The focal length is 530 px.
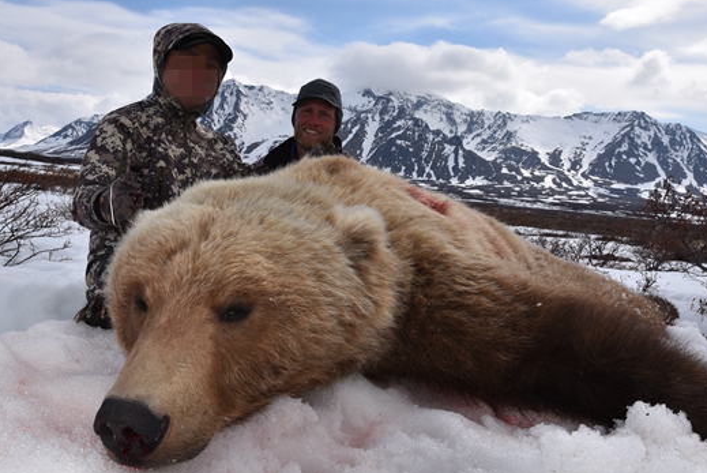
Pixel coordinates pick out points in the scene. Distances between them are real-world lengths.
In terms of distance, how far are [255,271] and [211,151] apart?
9.29 ft

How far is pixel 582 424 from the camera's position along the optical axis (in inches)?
82.5

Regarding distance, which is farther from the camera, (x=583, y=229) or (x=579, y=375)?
(x=583, y=229)

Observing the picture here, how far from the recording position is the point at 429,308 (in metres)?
2.36

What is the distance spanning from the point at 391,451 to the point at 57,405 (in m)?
1.24

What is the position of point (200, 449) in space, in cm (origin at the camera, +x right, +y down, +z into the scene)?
(-52, 72, 181)

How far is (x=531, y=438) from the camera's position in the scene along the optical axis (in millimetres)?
1984

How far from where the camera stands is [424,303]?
93.6 inches

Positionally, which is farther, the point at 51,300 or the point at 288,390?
the point at 51,300

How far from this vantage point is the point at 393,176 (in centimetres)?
349

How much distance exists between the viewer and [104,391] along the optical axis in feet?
7.01

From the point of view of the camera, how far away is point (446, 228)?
2.80m

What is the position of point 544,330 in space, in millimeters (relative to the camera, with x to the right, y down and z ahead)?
(796, 391, 2204)

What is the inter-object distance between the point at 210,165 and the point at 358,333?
2742 mm

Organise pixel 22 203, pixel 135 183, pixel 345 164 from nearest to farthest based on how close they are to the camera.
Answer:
pixel 345 164, pixel 135 183, pixel 22 203

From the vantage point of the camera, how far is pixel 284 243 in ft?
7.15

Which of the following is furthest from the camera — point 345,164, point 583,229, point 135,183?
point 583,229

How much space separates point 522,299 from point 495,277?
0.50 feet

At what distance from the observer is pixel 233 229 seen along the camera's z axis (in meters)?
2.17

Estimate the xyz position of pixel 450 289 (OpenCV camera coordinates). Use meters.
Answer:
(0.43, 0.24, 2.35)

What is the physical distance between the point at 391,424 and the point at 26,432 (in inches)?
49.5

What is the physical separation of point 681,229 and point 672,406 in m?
8.03

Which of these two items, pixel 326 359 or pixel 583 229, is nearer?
pixel 326 359
